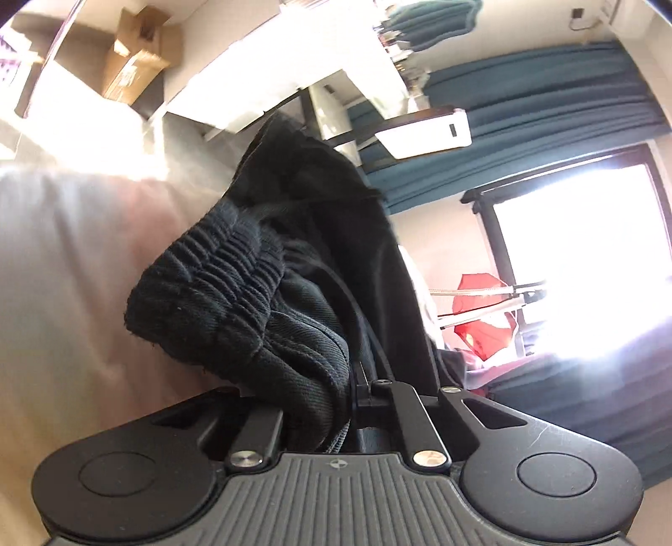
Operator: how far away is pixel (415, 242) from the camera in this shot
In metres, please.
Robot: 1.705 metres
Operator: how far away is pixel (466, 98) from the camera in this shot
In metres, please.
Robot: 1.420 metres
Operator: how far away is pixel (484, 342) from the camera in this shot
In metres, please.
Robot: 1.305 metres
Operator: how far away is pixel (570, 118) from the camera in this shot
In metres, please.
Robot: 1.159 metres
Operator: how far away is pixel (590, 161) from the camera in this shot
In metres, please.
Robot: 1.283 metres
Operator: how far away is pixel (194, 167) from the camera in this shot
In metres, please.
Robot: 1.053 metres
